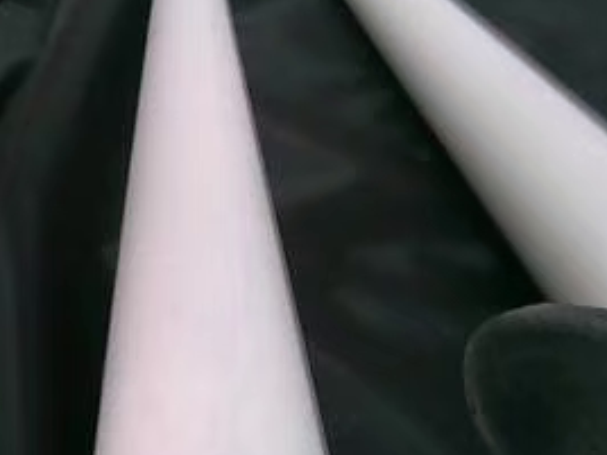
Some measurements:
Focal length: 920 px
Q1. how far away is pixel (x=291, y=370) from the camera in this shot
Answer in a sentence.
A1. The depth of pixel (x=291, y=370) is 5.9in.

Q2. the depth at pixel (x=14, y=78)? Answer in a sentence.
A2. The camera's distance to pixel (x=14, y=78) comes out to 11.7in.

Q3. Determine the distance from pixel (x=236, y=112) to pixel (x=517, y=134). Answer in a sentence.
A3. Measured point to point, pixel (x=236, y=112) and pixel (x=517, y=134) are 2.8in apart.

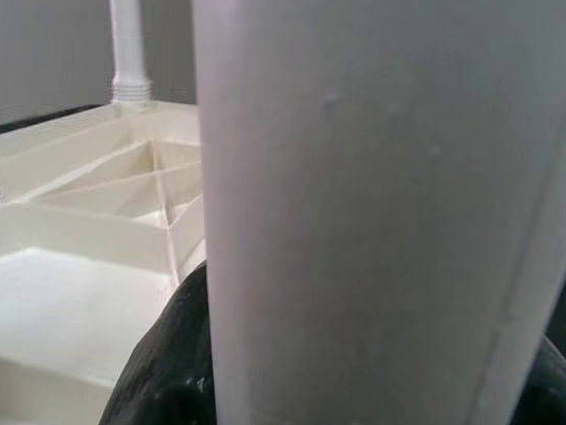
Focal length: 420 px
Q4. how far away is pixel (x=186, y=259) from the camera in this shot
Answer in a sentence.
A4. The depth of pixel (x=186, y=259) is 10.2in.

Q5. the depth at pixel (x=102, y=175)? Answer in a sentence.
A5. The camera's distance to pixel (x=102, y=175) comes out to 13.6in.

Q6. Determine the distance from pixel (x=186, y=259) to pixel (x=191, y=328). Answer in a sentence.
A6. Measured point to point, pixel (x=186, y=259) and pixel (x=191, y=328) are 7.9in apart.

